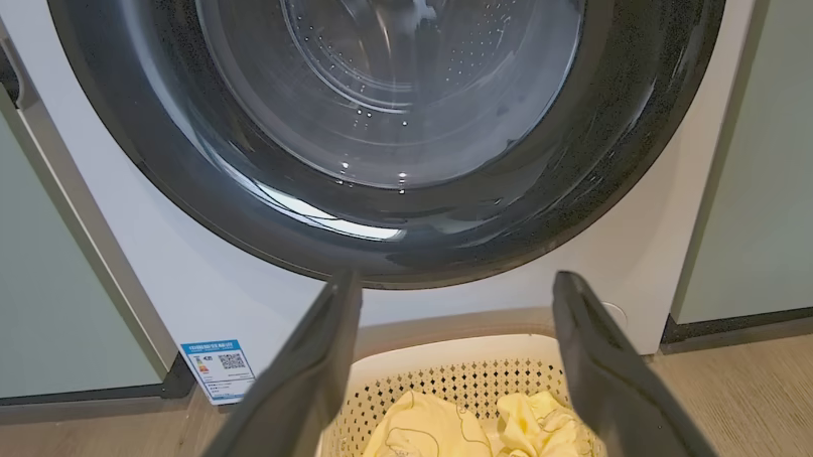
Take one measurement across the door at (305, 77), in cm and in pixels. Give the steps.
Physical span ~ 46.4 cm
Edge pixels: (77, 77), (701, 77)
Span in the image = 701 - 77 = 624 px
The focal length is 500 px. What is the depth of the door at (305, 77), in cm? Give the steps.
Distance from the camera = focal length * physical span / span in the image = 500 * 46.4 / 624 = 37.2 cm
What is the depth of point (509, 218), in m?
0.452
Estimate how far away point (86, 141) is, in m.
0.414
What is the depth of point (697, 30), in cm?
35.7
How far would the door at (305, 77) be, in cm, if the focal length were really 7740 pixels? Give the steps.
Distance from the camera = focal length * physical span / span in the image = 7740 * 46.4 / 624 = 575.5 cm
